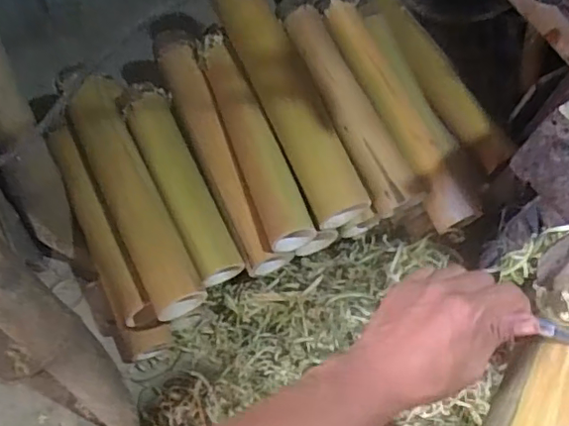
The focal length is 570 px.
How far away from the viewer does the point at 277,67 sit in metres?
0.84

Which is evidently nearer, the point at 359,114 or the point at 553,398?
the point at 553,398

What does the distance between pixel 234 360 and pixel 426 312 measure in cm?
53.9

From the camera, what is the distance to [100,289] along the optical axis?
3.018ft

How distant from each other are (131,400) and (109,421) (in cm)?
4.1

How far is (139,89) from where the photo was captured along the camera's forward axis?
0.91m

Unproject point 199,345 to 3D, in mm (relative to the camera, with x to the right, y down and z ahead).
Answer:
(-135, 210, 906)

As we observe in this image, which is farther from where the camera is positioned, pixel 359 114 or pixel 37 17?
pixel 37 17

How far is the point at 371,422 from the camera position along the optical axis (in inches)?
14.28

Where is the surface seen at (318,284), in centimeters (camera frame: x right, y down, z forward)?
(5.3, 11.2, 88.6)

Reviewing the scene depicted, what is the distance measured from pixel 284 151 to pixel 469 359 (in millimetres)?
499

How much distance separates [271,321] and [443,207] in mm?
317

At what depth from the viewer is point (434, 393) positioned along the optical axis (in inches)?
14.88

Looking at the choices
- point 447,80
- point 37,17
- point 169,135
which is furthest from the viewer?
point 37,17

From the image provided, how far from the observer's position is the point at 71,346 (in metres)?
0.75

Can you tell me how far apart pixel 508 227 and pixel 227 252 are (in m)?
0.39

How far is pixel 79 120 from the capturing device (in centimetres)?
89.2

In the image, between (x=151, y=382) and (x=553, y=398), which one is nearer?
(x=553, y=398)

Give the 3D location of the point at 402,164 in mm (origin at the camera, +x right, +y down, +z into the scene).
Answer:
(171, -70, 824)

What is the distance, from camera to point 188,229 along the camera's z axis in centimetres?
83.4

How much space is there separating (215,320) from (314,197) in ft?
0.90

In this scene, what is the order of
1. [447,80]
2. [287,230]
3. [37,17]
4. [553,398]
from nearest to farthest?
[553,398]
[287,230]
[447,80]
[37,17]

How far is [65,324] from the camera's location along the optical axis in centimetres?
73.7
